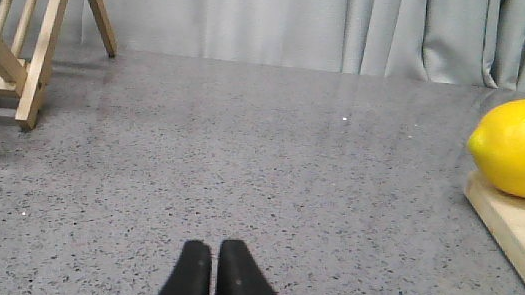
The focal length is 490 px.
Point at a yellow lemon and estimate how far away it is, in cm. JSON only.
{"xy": [502, 140], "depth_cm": 30.0}
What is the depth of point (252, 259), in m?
0.10
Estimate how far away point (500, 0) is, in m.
0.61
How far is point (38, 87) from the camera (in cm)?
42.0
